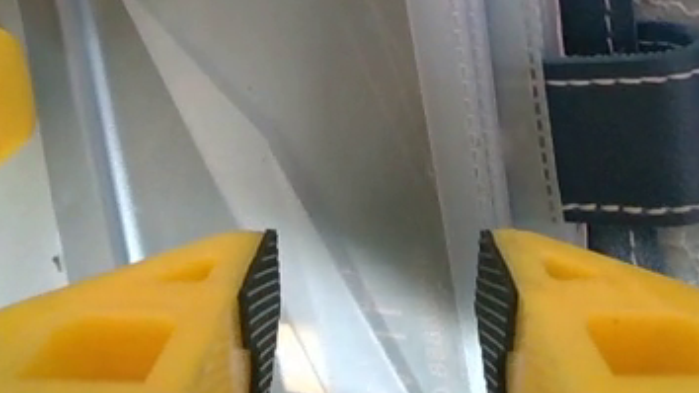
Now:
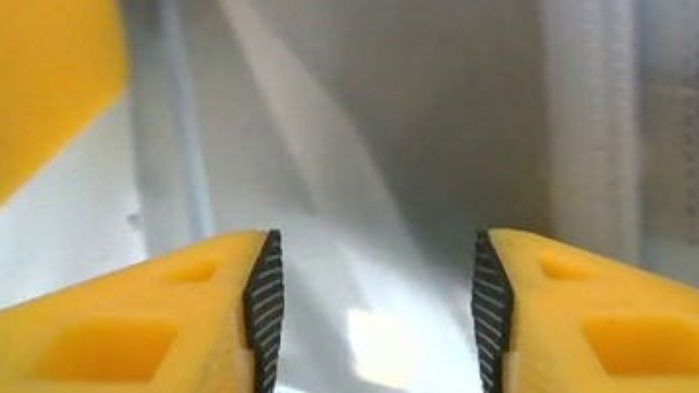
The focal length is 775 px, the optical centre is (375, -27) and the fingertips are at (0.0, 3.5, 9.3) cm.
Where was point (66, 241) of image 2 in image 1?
out of view
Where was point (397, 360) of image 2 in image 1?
[320, 369]
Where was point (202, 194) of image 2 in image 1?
[129, 225]
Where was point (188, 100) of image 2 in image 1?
[112, 133]
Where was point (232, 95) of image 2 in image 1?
[152, 125]
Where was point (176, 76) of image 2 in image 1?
[99, 111]
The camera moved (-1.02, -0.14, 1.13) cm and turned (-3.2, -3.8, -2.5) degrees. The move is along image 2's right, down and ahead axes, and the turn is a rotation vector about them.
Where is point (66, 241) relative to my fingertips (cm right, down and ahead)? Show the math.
In image 1: out of view, so can't triangulate
Estimated depth: about 12.9 cm
Right of the camera = (x - centre x) * depth / focal length = (66 - 375) * 12.9 / 775 = -5.1 cm
Down from the camera = (y - centre y) * depth / focal length = (241 - (-27)) * 12.9 / 775 = 4.5 cm
From the fingertips = (right, down, depth) - fingertips = (-5.1, 4.5, 12.9) - (0.0, 3.5, 9.3) = (-5.1, 1.0, 3.6) cm
Is that point where the fingertips would close? no
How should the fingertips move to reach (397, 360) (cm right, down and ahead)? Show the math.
In image 1: (320, 369)
Lens distortion: small
Without the rotation = (320, 369) rotated by (3.2, 3.8, 2.5) degrees = (356, 313)
Parallax in y = 313 - 360 = -47 px
Pixels from centre = 313 - (-27) = 340 px
Depth = (focal length * move down - pixels from centre * move ahead) / parallax = (775 * (-0.14) - 340 * 1.13) / (-47) = (-108.5 - 384.2) / (-47) = -492.7 / (-47) = 10.5 cm
Right of the camera = (x - centre x) * depth / focal length = (397 - 375) * 10.5 / 775 = 0.3 cm
Down from the camera = (y - centre y) * depth / focal length = (360 - (-27)) * 10.5 / 775 = 5.2 cm
From the fingertips = (right, down, depth) - fingertips = (0.3, 5.2, 10.5) - (0.0, 3.5, 9.3) = (0.3, 1.7, 1.2) cm
Is that point where the fingertips would close? no
